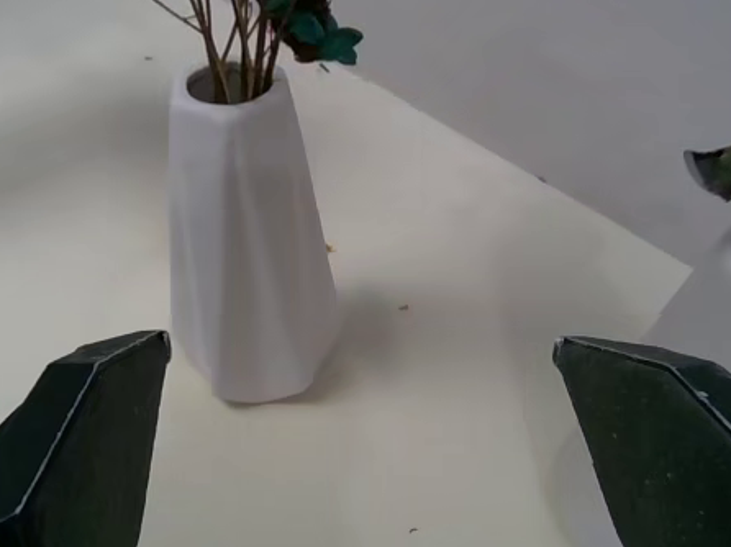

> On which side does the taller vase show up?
left
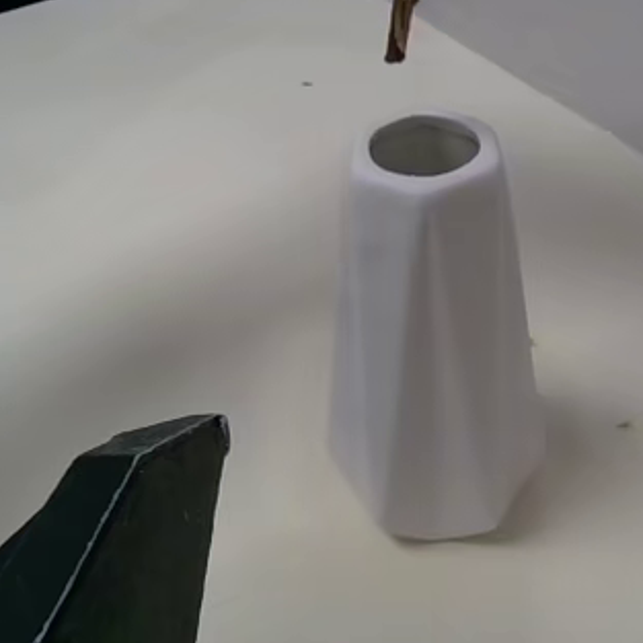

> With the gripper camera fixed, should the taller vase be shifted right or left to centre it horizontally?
left
